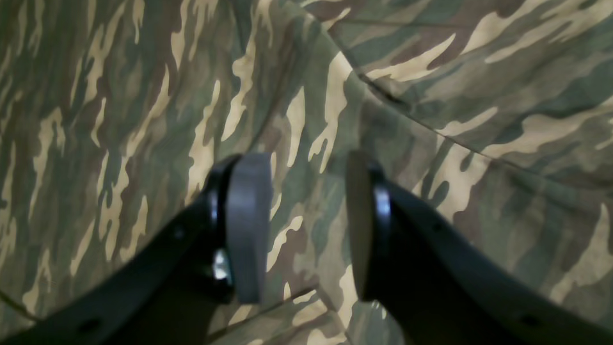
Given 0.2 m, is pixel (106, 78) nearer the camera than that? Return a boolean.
False
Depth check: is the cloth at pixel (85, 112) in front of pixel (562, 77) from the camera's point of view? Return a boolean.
False
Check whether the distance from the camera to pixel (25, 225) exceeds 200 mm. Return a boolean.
True
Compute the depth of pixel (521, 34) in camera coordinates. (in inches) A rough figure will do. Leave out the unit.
8
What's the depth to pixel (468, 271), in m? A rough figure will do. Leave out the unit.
0.06
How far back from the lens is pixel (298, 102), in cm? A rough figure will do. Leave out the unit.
24
